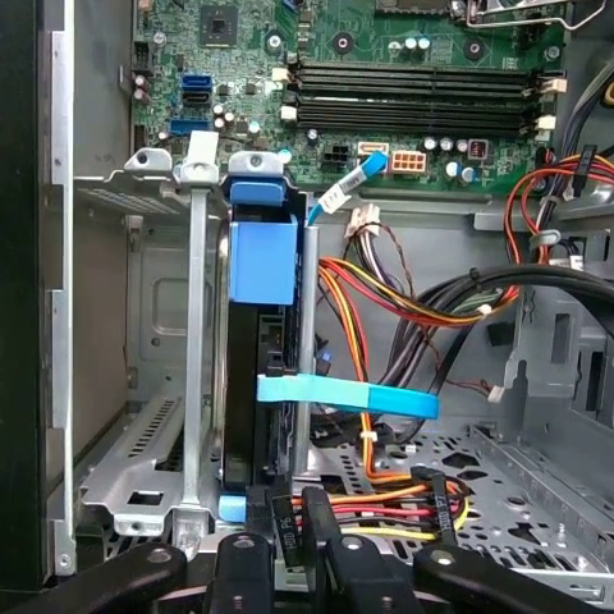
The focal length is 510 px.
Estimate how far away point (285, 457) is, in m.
0.179
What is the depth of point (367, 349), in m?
0.317
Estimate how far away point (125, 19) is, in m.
0.278
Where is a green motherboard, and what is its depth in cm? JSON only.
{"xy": [349, 50], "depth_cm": 28.8}
